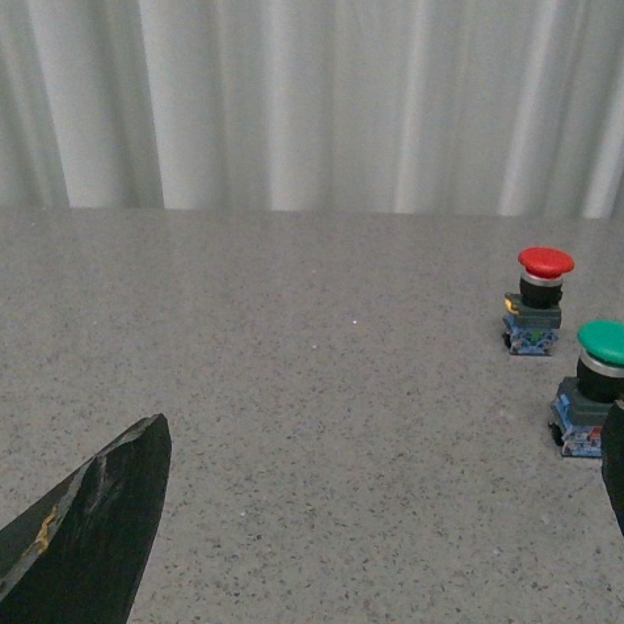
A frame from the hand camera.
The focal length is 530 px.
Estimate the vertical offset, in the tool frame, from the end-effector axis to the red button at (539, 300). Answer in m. Down by 0.108 m.
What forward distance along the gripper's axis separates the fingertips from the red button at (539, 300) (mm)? 253 mm.
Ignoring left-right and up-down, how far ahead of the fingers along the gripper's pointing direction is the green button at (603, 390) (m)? 0.142 m.
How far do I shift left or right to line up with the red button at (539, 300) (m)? Right by 0.143 m.
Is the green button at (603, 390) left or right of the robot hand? Right.
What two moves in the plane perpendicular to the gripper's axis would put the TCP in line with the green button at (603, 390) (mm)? Right by 138 mm; down by 102 mm.
